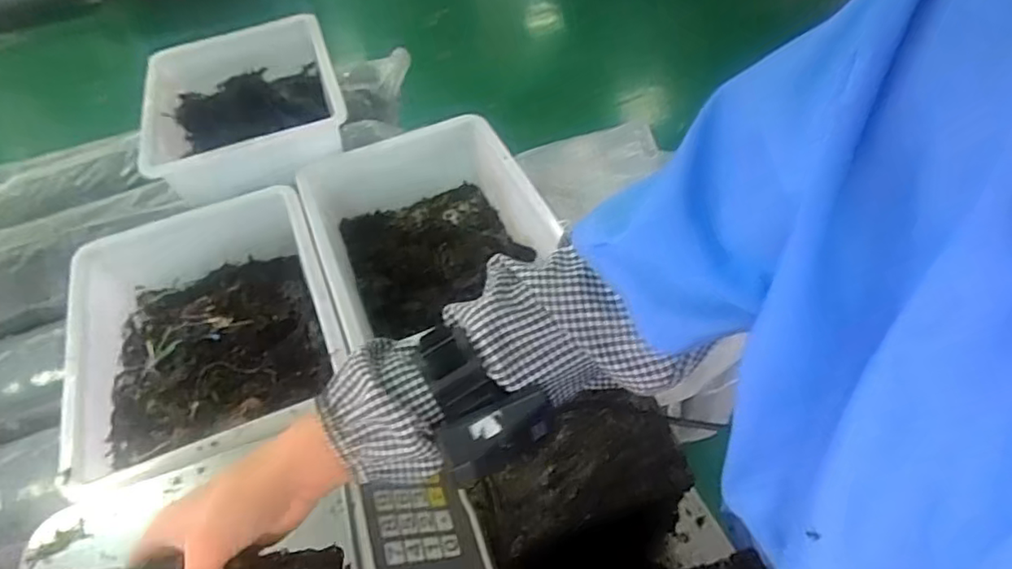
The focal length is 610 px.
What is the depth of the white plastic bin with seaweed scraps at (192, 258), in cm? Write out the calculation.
Edge pixels: (60, 424), (343, 332)
Physical size: about 35.2 cm
Size in the image = sqrt((343 - 60)^2 + (424 - 332)^2) = 298 px
Distance from the camera = focal length * physical size / size in the image = 610 * 35.2 / 298 = 72.1 cm
